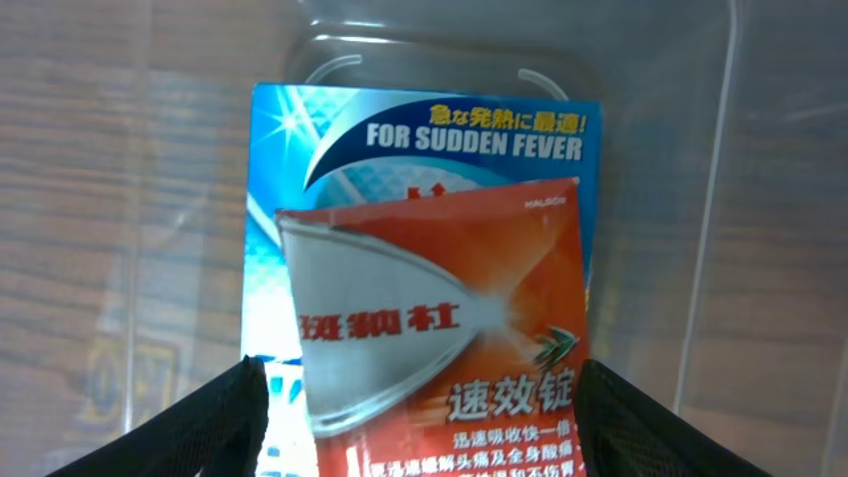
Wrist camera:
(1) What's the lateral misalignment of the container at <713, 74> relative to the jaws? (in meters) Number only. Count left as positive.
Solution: -0.101
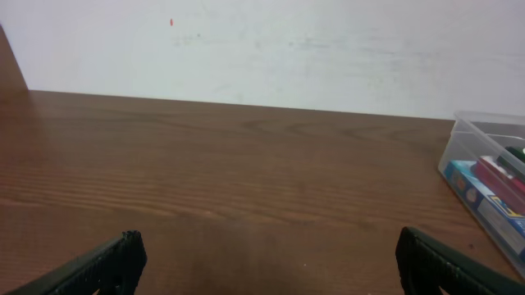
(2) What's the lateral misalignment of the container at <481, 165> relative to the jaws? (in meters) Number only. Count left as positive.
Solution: -0.299
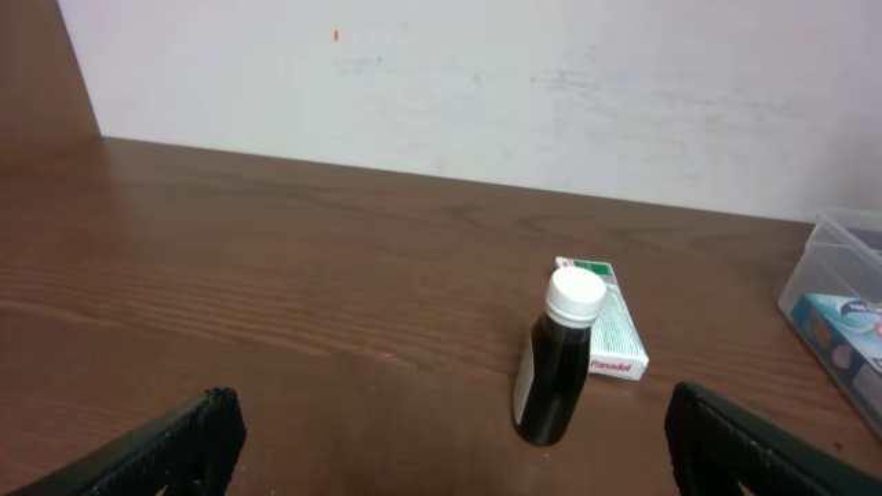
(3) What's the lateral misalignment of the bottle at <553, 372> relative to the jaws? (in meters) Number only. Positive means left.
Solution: -0.060
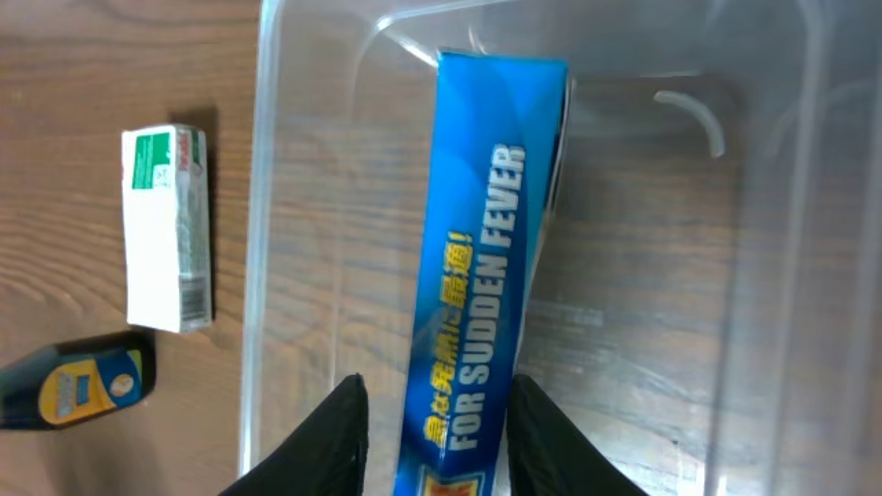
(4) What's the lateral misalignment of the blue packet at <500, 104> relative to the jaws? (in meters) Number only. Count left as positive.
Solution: -0.011
